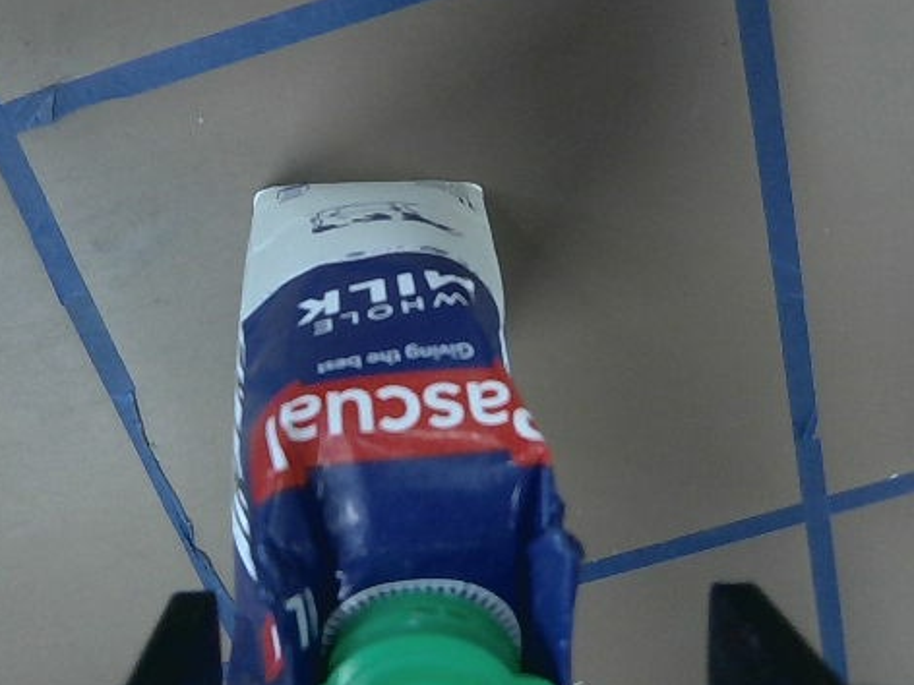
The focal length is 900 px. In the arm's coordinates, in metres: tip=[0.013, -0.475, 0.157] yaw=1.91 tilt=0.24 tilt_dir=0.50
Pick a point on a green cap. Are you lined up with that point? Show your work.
Green cap: pixel (421, 682)
Spot straight below the gripper: (459, 614)
Gap right in the image ≈ -0.008 m
Gap up in the image ≈ 0.013 m, after correcting for the viewing angle (in raw pixels, the point is below the landing spot)
Image right, in the arm's axes = (cos(yaw), sin(yaw)) = (cos(1.91), sin(1.91)) = (-0.333, 0.943)
Image up, in the arm's axes = (-sin(yaw), cos(yaw)) = (-0.943, -0.333)
Move = gap right × image right + gap up × image up = -0.008 × (-0.333, 0.943) + 0.013 × (-0.943, -0.333) = (-0.010, -0.012) m
Goal = tip + move = (0.013, -0.475) + (-0.010, -0.012) = (0.003, -0.487) m
Distance to move = √((-0.010)² + (-0.012)²) = 0.016 m
Lined up (within 0.02 m)? 0.016 < 0.02, so yes
